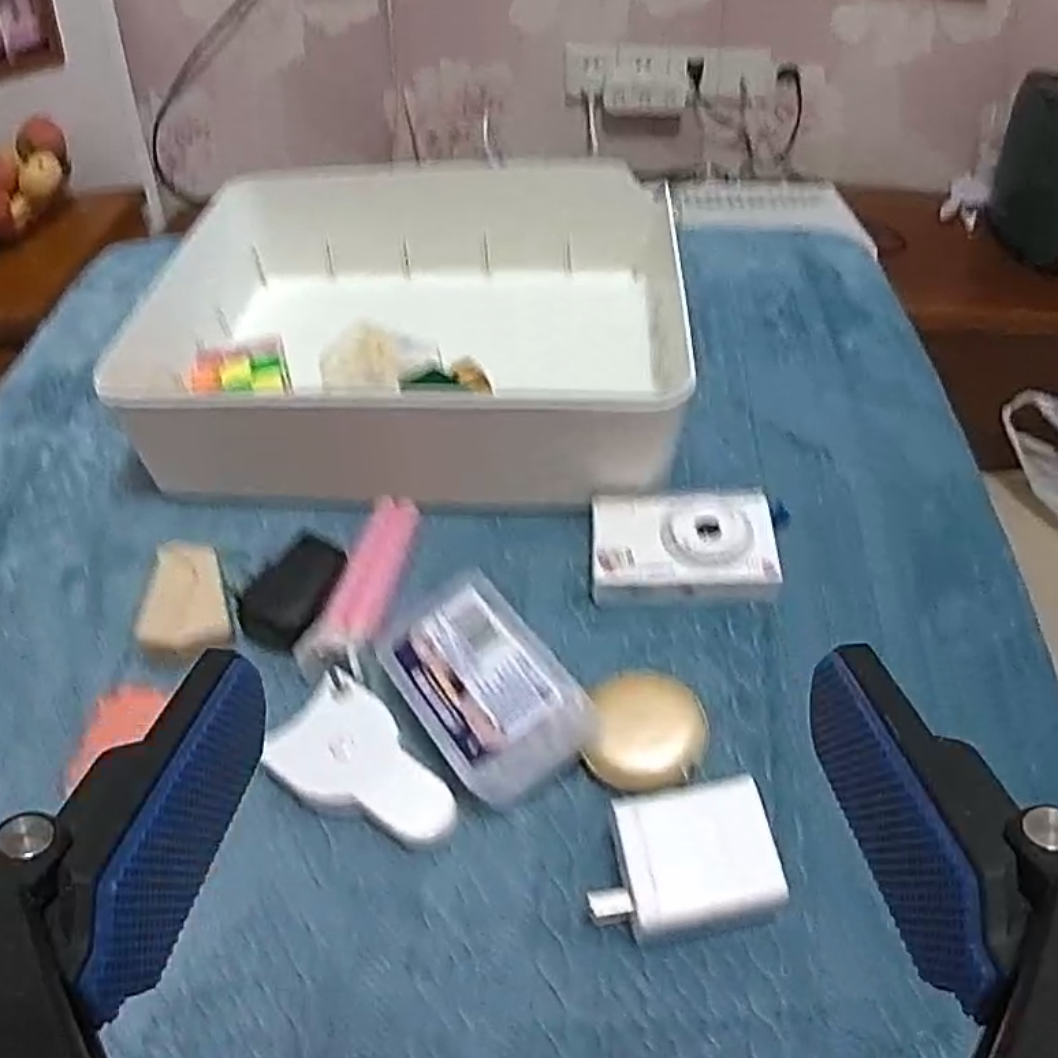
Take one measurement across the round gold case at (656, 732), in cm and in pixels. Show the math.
Real size ≈ 4.9 cm
Endpoints: (589, 732), (708, 732)
Size in the image = 708 - 589 = 119 px
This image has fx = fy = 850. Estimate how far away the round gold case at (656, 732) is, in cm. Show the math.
Distance from the camera = focal length * real size / size in the image = 850 * 4.9 / 119 = 35.0 cm
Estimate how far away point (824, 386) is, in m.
0.504
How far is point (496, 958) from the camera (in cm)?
27.0
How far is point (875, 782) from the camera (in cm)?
8.8
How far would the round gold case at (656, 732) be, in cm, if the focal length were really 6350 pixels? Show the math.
Distance from the camera = focal length * real size / size in the image = 6350 * 4.9 / 119 = 261.5 cm
